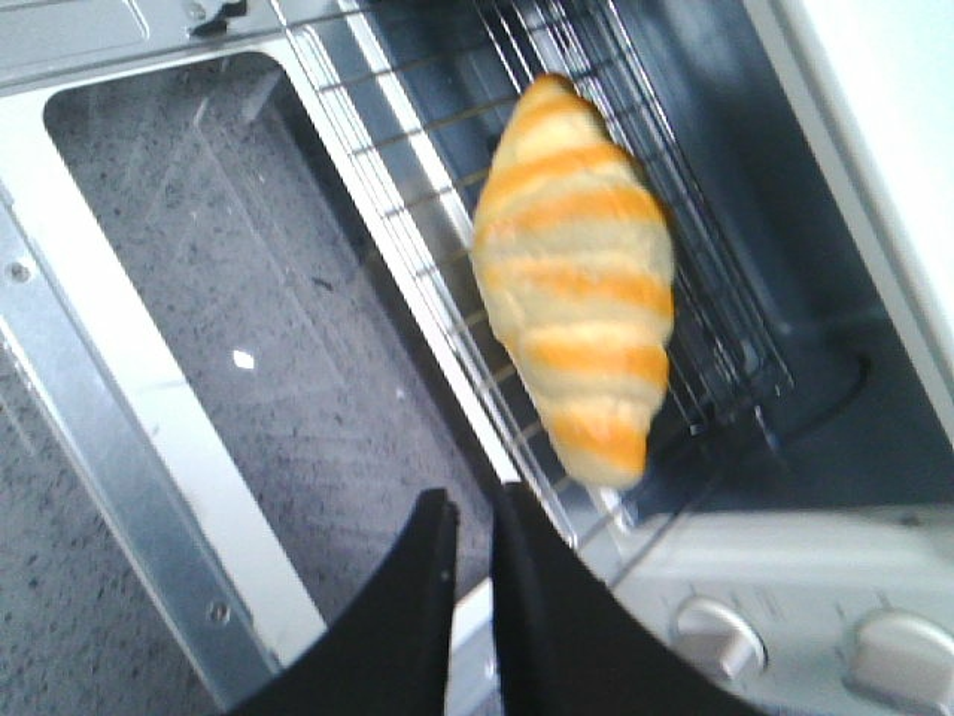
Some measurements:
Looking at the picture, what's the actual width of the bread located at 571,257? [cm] That'd be about 6.7 centimetres.
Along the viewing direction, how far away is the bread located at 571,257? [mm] I'd say 234 millimetres.
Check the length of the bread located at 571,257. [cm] I'd say 14.3 centimetres.
